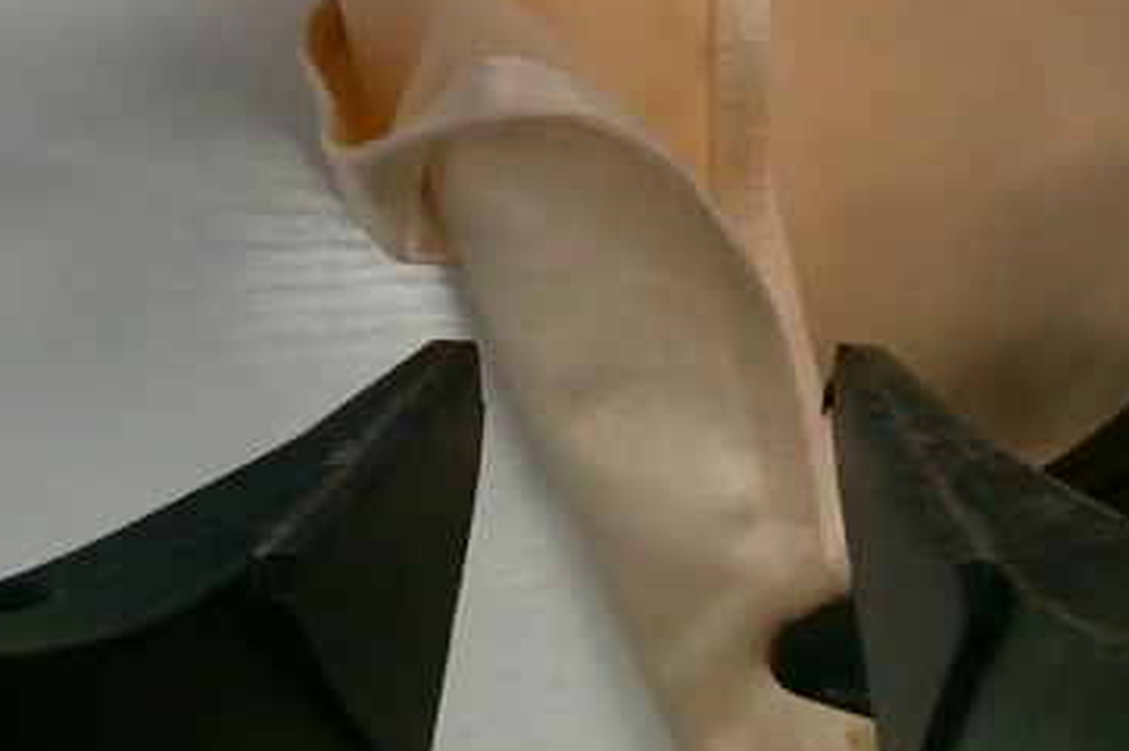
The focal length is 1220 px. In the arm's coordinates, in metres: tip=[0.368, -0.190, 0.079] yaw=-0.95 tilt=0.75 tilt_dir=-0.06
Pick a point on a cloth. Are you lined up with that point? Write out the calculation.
Cloth: at (809, 14)
Going straight down, the gripper lands at: (516, 258)
Gap right in the image ≈ 0.068 m
Gap up in the image ≈ 0.029 m
Image right, in the arm's axes = (cos(yaw), sin(yaw)) = (cos(-0.95), sin(-0.95)) = (0.582, -0.813)
Image up, in the arm's axes = (-sin(yaw), cos(yaw)) = (0.813, 0.582)
Move = gap right * image right + gap up * image up = 0.068 * (0.582, -0.813) + 0.029 * (0.813, 0.582) = (0.063, -0.038) m
Target = tip + move = (0.368, -0.190) + (0.063, -0.038) = (0.431, -0.228) m
Distance to move = sqrt(0.063^2 + (-0.038)^2) = 0.074 m
Lined up (within 0.02 m)? 0.074 >= 0.02, so no
